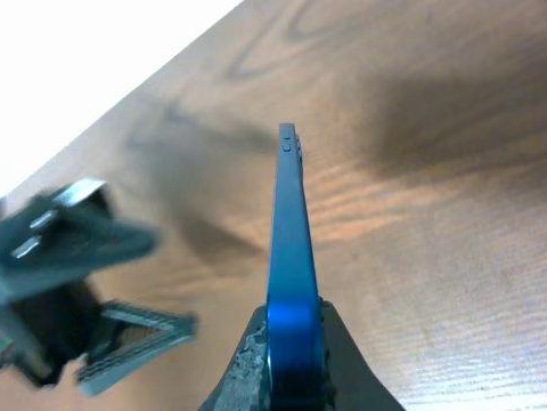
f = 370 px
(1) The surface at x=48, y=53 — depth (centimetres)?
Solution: 48.6
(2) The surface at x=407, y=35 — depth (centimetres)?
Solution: 33.4
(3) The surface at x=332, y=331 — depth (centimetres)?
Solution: 7.9
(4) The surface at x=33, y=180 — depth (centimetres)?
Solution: 68.6
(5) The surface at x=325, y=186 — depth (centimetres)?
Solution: 34.9
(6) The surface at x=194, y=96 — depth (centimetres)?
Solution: 48.3
